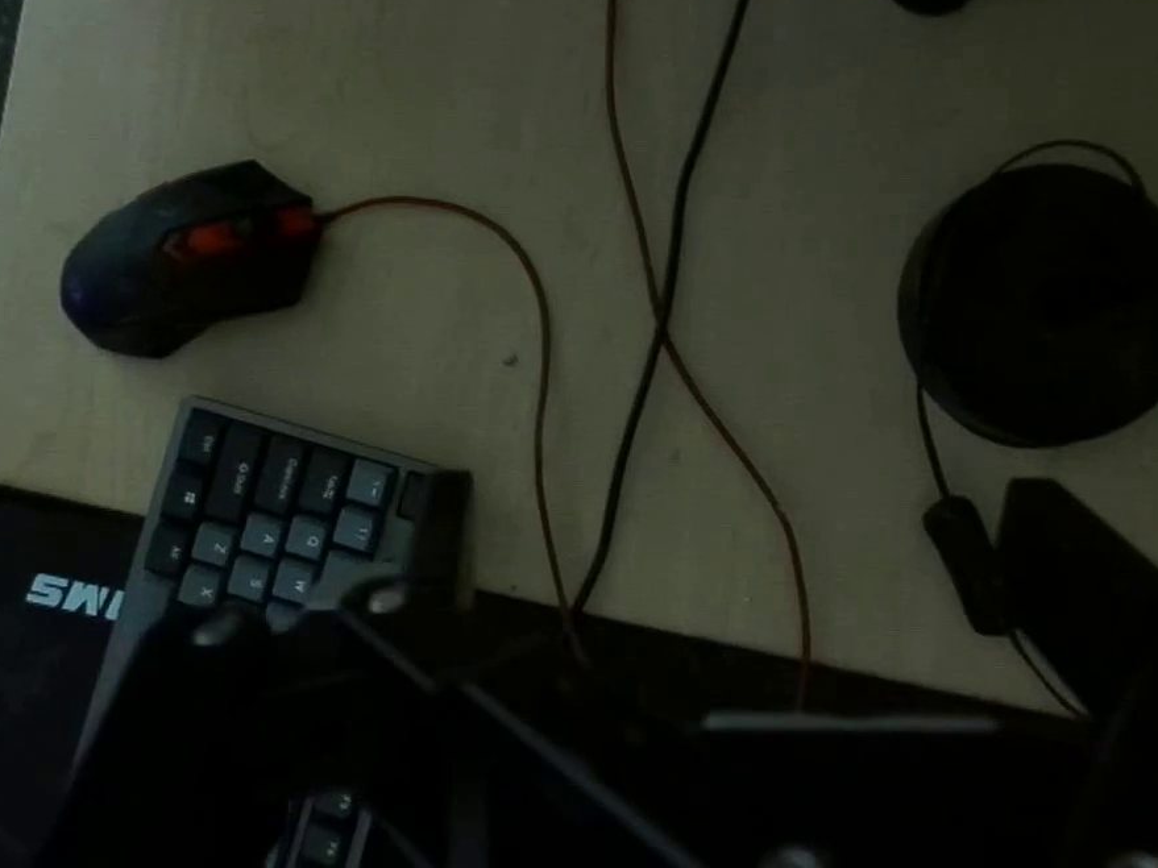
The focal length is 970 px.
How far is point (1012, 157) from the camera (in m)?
0.421
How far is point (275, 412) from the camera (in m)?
0.436
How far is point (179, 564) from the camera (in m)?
0.406
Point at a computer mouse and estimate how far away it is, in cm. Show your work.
Pixel: (190, 260)
Opposite edges: (63, 310), (311, 210)
Span in the image = sqrt((311 - 63)^2 + (310 - 210)^2) = 267 px
Actual span: about 11.6 cm
Depth = focal length * actual span / span in the image = 970 * 11.6 / 267 = 42.1 cm
